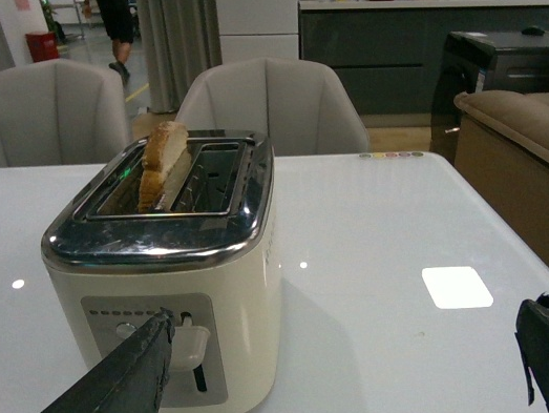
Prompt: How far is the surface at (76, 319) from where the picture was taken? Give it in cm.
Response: Roughly 28.2 centimeters.

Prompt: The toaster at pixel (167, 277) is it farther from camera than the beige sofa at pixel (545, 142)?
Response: No

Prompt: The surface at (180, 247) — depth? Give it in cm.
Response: 26.0 centimeters, roughly.

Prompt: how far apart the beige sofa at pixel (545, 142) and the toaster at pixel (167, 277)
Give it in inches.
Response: Somewhere around 51.0 inches.

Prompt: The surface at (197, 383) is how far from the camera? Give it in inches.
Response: Maybe 11.8 inches.

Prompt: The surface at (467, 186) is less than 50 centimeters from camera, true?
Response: No

